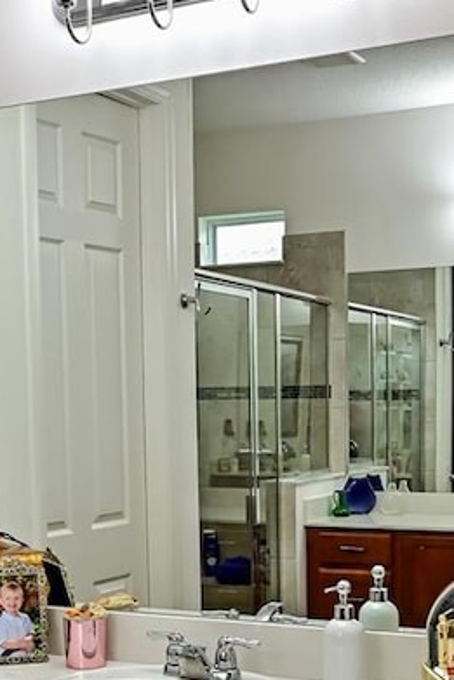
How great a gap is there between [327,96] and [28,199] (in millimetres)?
712

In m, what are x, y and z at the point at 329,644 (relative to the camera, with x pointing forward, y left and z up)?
(2.07, -0.19, -0.56)

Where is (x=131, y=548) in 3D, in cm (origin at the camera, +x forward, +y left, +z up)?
(243, 21, -45)

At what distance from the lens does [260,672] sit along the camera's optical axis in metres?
2.25

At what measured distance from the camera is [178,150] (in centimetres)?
240

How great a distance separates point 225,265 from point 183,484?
461 mm

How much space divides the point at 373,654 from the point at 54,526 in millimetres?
774

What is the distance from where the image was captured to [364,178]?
227 cm

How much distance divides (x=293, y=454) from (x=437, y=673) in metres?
0.53

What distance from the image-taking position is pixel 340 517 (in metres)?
2.25

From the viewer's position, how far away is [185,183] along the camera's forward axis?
240 centimetres

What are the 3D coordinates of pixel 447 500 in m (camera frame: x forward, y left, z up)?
(2.16, -0.42, -0.30)

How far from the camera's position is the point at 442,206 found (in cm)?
220

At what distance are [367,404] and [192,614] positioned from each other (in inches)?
22.7

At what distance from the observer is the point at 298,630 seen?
223 cm

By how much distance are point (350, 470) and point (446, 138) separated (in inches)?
25.7

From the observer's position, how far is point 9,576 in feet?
7.87

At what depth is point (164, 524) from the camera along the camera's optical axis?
2387mm
